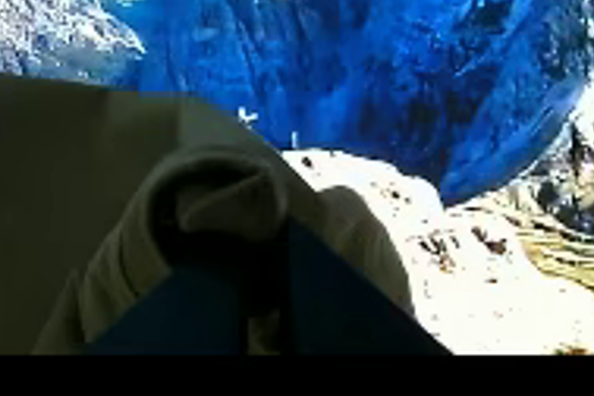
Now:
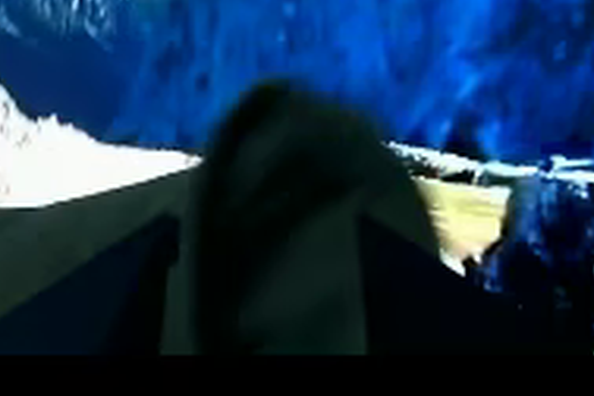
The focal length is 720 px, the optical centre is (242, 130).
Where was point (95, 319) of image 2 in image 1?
on the gripper
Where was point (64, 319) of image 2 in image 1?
on the gripper
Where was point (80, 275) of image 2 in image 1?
on the gripper
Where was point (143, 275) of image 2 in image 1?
on the gripper
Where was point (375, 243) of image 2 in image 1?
on the gripper
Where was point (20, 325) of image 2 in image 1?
on the gripper
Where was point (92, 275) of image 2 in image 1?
on the gripper
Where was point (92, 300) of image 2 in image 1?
on the gripper
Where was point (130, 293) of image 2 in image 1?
on the gripper
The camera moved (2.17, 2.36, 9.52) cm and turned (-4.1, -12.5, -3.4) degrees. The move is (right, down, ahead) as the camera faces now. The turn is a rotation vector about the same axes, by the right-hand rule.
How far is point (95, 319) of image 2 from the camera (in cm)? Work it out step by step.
In image 1: it moves with the camera, so can't triangulate
Estimated depth ≈ 11.3 cm
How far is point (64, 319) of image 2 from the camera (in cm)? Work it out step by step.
In image 1: it moves with the camera, so can't triangulate
Estimated depth ≈ 11.2 cm
